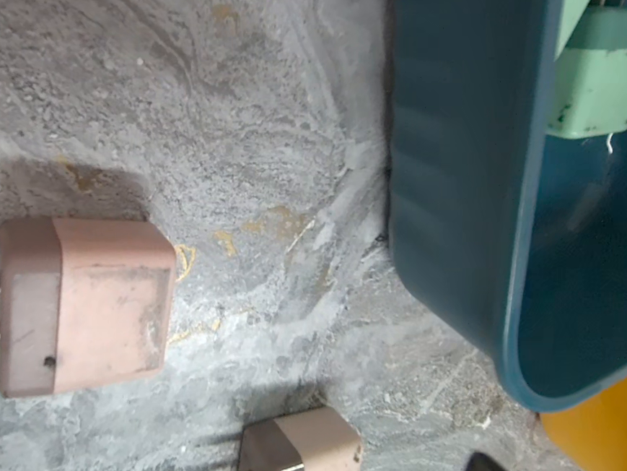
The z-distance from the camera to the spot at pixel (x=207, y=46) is 139 millimetres.
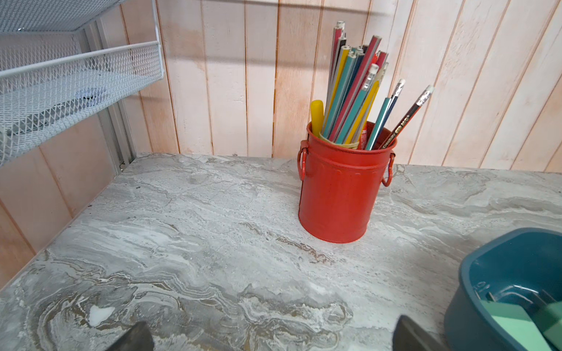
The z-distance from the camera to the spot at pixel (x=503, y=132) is 466 millimetres.
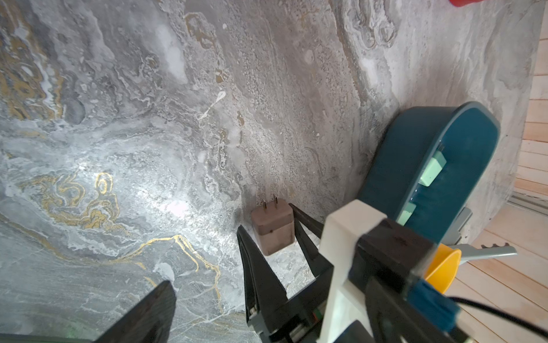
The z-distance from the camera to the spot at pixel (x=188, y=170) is 166 millimetres.
